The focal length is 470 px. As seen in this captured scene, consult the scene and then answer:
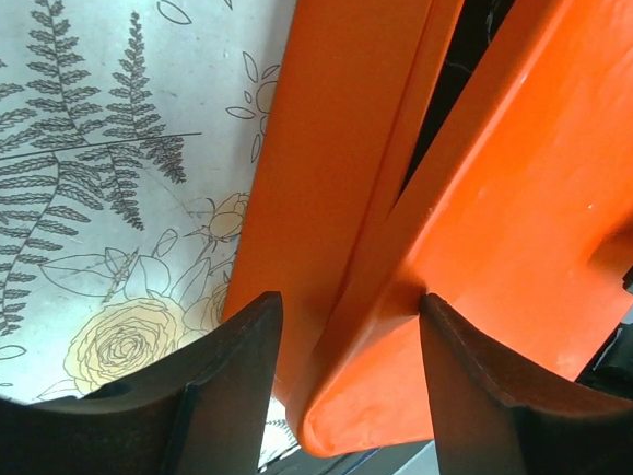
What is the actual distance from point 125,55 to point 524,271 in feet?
0.473

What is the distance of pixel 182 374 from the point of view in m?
0.083

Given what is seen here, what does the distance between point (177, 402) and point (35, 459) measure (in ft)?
0.084

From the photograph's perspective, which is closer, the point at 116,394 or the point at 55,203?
the point at 116,394

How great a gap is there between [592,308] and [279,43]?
0.183 meters

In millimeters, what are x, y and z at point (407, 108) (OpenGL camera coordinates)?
(24, 34, -123)

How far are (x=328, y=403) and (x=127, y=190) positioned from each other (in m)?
0.087

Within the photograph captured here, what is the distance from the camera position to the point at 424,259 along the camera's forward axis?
132mm

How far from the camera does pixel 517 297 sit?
172 millimetres

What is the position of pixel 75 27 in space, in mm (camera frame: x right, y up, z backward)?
(-57, 50, -116)

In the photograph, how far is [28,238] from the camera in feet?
0.427

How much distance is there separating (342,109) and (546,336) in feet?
0.464

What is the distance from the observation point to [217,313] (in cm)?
18.7

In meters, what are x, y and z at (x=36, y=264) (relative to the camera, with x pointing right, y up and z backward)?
(-0.076, -0.007, -0.134)

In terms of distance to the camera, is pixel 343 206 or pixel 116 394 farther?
pixel 343 206

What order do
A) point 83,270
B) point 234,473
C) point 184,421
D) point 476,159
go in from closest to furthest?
point 184,421
point 234,473
point 476,159
point 83,270

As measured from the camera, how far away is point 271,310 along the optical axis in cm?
13.0

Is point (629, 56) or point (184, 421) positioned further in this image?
point (629, 56)

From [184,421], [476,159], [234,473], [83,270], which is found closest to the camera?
[184,421]

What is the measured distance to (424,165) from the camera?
0.127 meters

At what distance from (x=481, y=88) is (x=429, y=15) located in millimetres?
23

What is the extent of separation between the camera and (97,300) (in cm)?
15.1

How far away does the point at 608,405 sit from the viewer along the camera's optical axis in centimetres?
6.3
